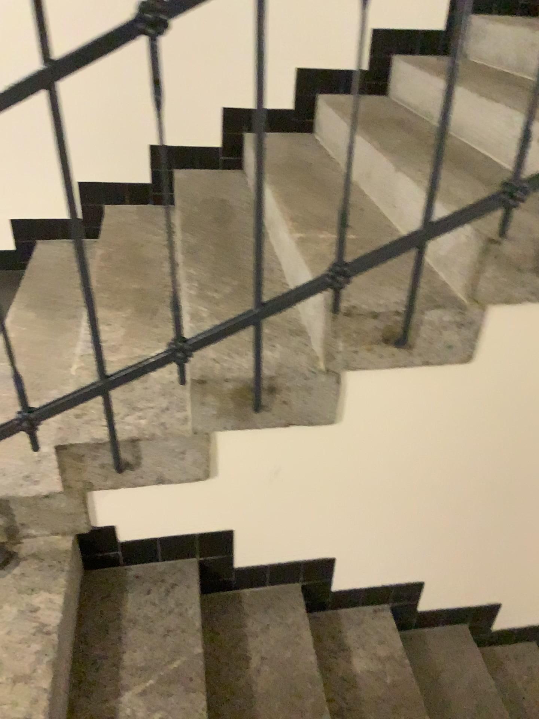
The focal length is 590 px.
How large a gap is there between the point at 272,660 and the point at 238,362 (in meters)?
0.81

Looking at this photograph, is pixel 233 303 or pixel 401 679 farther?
pixel 401 679

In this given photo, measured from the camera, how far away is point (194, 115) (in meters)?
2.44

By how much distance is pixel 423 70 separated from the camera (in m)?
2.28

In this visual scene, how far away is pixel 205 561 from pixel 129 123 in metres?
1.74

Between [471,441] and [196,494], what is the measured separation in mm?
720

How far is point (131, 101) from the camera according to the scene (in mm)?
2377

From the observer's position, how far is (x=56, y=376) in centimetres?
175

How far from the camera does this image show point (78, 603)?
4.82 feet

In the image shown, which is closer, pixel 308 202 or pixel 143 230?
pixel 308 202

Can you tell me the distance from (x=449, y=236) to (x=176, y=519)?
3.19 ft

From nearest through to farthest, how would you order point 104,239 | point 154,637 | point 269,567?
point 154,637 < point 269,567 < point 104,239

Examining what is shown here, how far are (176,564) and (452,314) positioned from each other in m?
0.98

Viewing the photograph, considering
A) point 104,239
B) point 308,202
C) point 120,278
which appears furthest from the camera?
point 104,239

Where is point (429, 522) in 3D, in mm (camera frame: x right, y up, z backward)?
(462, -489, -1705)

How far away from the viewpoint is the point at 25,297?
7.12ft

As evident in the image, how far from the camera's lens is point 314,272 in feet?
5.04

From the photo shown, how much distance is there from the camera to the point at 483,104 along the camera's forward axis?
2.03m

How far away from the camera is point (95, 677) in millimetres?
1339

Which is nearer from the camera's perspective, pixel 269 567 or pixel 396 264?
pixel 396 264

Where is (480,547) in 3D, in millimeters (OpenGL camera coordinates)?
(645, -596, -1811)

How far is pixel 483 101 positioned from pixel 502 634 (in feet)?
6.06

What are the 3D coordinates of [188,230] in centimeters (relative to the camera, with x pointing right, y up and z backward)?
(-27, 41, -202)
